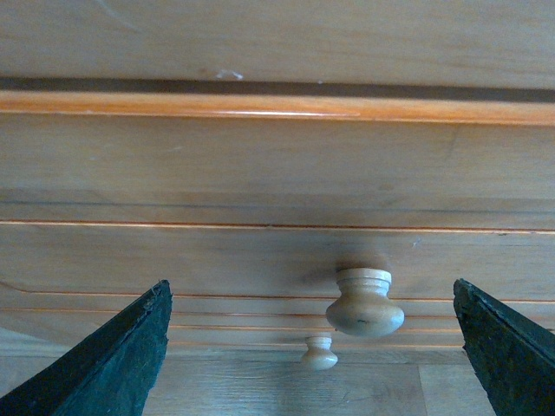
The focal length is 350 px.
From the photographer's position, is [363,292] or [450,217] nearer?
[450,217]

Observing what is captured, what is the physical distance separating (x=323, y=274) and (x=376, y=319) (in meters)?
0.03

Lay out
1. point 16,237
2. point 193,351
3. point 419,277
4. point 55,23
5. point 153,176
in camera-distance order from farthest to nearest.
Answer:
point 193,351 > point 419,277 > point 16,237 > point 153,176 > point 55,23

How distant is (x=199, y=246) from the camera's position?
10.0cm

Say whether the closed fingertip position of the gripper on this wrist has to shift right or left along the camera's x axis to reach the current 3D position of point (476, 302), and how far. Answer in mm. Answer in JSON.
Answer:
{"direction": "right", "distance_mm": 42}

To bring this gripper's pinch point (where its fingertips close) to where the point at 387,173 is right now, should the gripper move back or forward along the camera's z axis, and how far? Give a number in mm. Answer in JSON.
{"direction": "back", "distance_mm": 34}

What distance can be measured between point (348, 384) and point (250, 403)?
0.11 meters

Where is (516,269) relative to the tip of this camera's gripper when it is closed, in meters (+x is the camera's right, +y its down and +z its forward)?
(0.070, -0.004, 0.011)

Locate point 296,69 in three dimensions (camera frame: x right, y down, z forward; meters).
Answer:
(0.003, -0.021, 0.051)

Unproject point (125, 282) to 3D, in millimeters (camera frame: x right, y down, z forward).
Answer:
(-58, 27, 130)

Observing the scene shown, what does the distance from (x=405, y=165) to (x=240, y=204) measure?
3.6cm

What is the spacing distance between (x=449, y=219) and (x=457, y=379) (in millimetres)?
403

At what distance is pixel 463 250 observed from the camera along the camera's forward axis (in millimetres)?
99

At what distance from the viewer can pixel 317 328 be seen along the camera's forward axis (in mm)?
213

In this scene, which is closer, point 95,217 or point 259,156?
point 259,156

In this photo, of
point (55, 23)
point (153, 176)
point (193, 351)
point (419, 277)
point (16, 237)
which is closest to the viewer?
point (55, 23)

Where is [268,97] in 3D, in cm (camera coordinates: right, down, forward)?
(-0.2, -1.8, 5.5)

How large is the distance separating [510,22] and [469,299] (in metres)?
0.07

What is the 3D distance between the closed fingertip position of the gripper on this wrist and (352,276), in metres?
0.02

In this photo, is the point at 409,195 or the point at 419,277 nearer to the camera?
the point at 409,195

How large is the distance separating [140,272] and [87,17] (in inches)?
3.59

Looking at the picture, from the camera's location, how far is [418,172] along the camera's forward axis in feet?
0.22

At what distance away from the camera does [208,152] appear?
2.45 inches

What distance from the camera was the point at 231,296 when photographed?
14.5 centimetres

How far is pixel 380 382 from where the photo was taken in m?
0.40

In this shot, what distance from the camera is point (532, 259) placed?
0.339 feet

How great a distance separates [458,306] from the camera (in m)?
0.10
